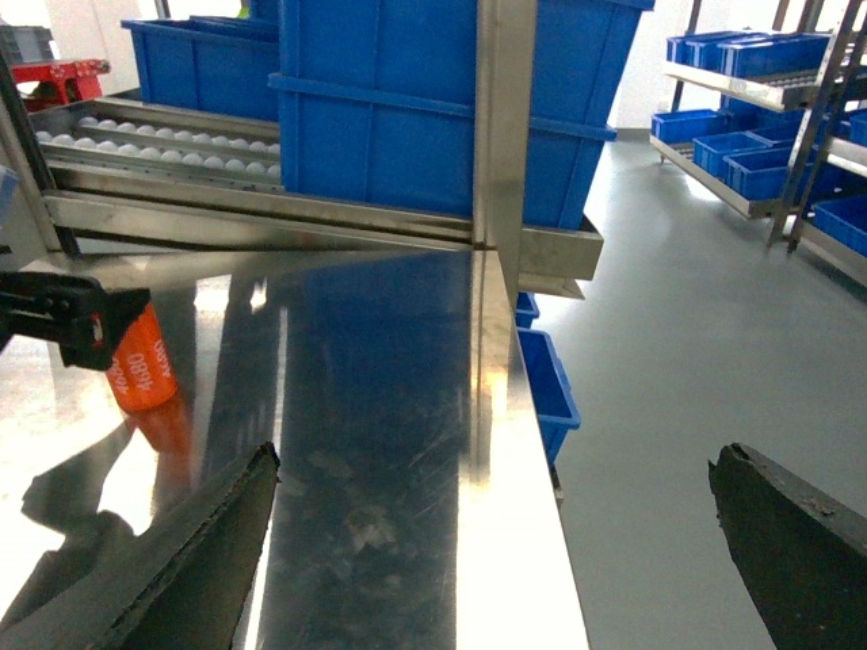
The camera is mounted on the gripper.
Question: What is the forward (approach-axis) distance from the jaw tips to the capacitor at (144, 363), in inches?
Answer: roughly 10.8 inches

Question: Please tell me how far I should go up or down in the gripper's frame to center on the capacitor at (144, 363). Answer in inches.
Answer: 6.3 inches down

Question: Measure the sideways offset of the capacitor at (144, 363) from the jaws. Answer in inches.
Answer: 9.7 inches to the left

